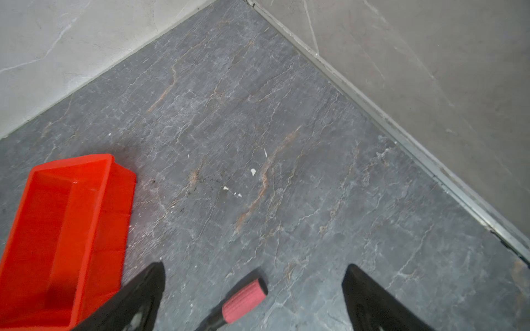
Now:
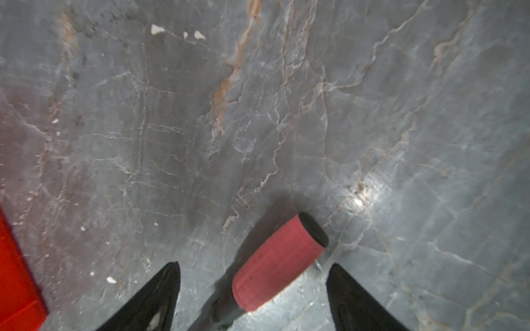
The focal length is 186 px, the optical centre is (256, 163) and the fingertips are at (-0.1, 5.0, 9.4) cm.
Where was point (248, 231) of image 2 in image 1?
[236, 283]
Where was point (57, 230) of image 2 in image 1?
[148, 255]
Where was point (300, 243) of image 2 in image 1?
[256, 291]
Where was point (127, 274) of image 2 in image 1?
[170, 289]
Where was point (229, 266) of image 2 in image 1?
[222, 300]
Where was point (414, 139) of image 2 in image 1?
[311, 260]
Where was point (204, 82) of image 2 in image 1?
[236, 211]
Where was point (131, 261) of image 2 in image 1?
[176, 283]
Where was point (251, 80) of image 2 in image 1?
[254, 217]
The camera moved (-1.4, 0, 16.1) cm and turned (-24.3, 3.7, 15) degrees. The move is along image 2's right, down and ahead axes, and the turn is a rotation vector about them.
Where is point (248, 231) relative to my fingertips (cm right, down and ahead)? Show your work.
Same point in image 1: (236, 283)
Lens distortion: small, but non-square pixels can throw off triangulation
Estimated depth ≈ 10.8 cm
Right of the camera ≈ -0.5 cm
Down from the camera ≈ 3.7 cm
Offset = (right, down, depth) − fingertips = (-0.5, 3.7, 10.8) − (-0.1, 5.0, 9.4) = (-0.4, -1.3, 1.4) cm
If I closed now, would that point be between the fingertips? no
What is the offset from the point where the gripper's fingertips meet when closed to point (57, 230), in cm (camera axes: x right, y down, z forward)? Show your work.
Same point in image 1: (148, 255)
Lens distortion: small
With the camera's turn undone = (148, 255) rotated by (24.3, -3.7, -15) degrees = (162, 195)
Shift in x = 162 − 57 = 105 px
Pixels from centre = 162 − 256 = -94 px
Depth = (focal length × move right − pixels from centre × move ahead) ÷ shift = (186 × (-1.4) − (-94) × 16.1) ÷ 105 = (-260.4 − (-1513.4)) ÷ 105 = 1253 ÷ 105 = 11.9 cm
Right of the camera ≈ -12.8 cm
Down from the camera ≈ 4.0 cm
Offset = (right, down, depth) − fingertips = (-12.8, 4.0, 11.9) − (-0.1, 5.0, 9.4) = (-12.7, -1.0, 2.5) cm
If I closed now, would that point be between the fingertips? no
